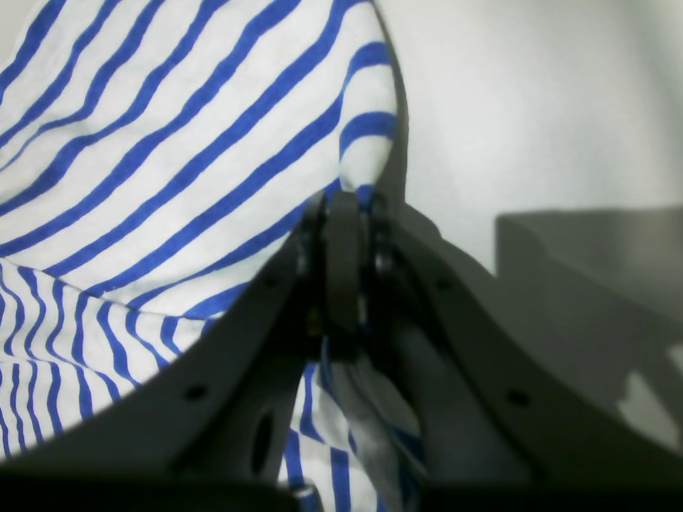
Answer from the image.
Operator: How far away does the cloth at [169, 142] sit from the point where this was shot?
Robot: 6 inches
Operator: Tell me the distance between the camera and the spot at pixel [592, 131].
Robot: 4 inches
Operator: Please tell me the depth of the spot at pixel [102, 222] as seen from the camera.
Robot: 6 inches
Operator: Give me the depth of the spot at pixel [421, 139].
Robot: 4 inches
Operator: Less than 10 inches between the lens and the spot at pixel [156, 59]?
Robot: yes
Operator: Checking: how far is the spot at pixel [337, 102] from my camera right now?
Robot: 5 inches
